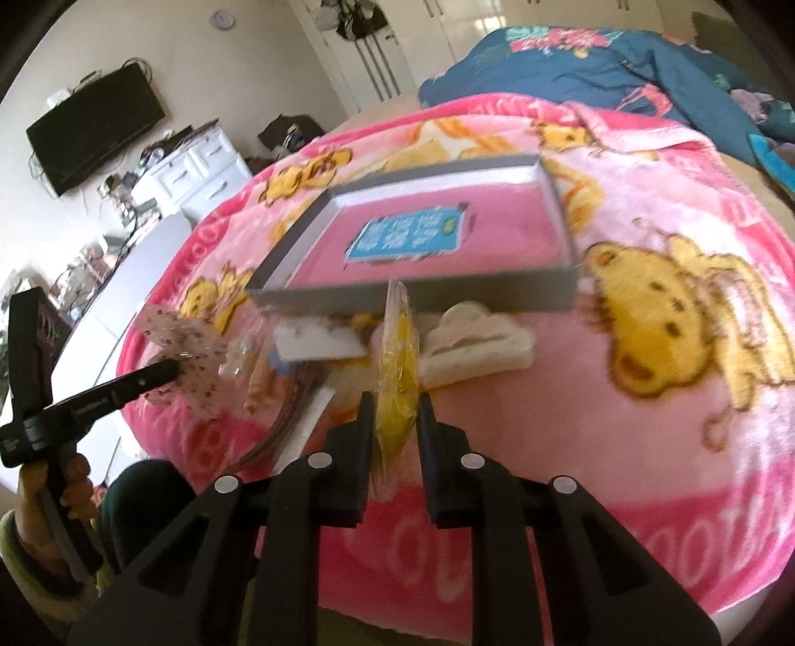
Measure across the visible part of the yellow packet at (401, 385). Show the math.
True size ≈ 1.7 cm
Edges: (376, 384), (419, 386)
Size in pixels = sqrt((419 - 376)^2 + (386 - 384)^2) = 43 px
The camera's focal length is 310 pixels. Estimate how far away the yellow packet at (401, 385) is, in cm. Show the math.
Depth = focal length * true size / size in pixels = 310 * 1.7 / 43 = 12.3 cm
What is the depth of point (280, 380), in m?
0.246
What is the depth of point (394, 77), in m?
2.422
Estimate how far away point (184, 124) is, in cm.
122.3
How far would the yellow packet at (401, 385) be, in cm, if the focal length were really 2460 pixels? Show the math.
Depth = focal length * true size / size in pixels = 2460 * 1.7 / 43 = 97.3 cm
